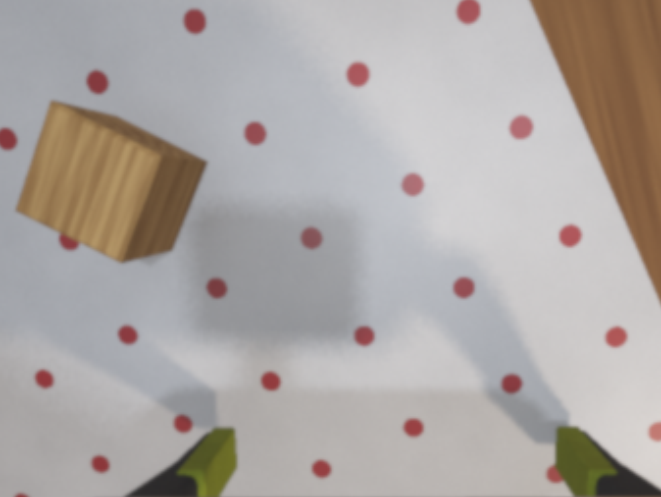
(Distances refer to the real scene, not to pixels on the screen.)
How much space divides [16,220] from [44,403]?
5.9 centimetres

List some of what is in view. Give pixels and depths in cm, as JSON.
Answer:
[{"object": "block", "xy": [108, 183], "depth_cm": 12.8}]

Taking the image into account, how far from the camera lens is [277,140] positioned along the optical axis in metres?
0.15

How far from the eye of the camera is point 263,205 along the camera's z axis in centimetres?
15.2

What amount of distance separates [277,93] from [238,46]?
0.053 feet

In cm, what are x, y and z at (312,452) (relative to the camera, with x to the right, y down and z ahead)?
(-0.6, 6.6, 15.9)

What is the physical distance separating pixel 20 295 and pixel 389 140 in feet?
0.41

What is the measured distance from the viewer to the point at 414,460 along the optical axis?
0.15 meters

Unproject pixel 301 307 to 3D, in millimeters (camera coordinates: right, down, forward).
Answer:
(-9, 18, 154)

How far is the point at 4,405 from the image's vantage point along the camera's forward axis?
175mm

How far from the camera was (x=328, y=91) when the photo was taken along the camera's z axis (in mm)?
145

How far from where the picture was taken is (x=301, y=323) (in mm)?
154

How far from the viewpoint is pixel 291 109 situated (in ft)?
0.48

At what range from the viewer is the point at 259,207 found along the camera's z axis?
5.99 inches
